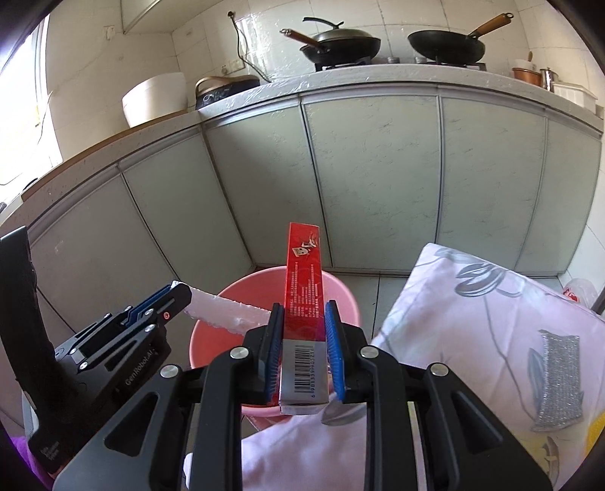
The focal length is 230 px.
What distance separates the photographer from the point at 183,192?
2.211 feet

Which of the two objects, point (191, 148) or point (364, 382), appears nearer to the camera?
point (364, 382)

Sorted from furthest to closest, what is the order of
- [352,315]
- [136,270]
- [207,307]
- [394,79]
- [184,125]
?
[184,125], [136,270], [394,79], [352,315], [207,307]

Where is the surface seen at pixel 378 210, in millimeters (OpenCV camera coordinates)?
(247, -128, 729)

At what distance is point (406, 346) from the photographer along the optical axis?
0.22m

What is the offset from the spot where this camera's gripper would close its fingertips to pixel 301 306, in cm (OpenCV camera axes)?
(-0.2, -0.4, 0.1)

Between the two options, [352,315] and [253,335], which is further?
[352,315]

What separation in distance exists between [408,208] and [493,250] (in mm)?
397

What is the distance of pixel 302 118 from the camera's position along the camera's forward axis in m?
0.61

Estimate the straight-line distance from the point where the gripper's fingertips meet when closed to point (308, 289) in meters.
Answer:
0.02

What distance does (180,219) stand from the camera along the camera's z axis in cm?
67.0

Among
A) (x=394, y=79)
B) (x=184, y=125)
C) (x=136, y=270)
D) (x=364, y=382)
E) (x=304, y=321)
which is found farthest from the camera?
(x=184, y=125)

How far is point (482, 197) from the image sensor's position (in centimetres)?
56.7

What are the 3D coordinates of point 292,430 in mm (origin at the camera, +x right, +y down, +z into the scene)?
(-9, 165, 166)

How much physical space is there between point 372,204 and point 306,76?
1.475 ft

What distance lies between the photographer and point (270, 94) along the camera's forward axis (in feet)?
1.88

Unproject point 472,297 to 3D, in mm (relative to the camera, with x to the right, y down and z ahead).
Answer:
(221, 62, 240)

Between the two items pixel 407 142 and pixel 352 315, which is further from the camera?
pixel 407 142

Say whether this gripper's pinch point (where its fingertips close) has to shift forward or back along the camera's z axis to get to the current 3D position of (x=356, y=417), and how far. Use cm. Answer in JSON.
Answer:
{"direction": "forward", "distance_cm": 4.3}

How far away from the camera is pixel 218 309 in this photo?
193mm

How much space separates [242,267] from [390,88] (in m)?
0.89

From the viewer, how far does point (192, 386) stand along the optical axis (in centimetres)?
6.6

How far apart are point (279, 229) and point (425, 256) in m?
0.66

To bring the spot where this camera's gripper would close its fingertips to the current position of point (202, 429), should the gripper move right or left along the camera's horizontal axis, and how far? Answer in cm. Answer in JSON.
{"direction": "left", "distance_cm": 2.7}

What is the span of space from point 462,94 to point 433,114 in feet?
0.37

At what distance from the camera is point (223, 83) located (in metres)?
0.70

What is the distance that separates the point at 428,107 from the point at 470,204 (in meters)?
0.34
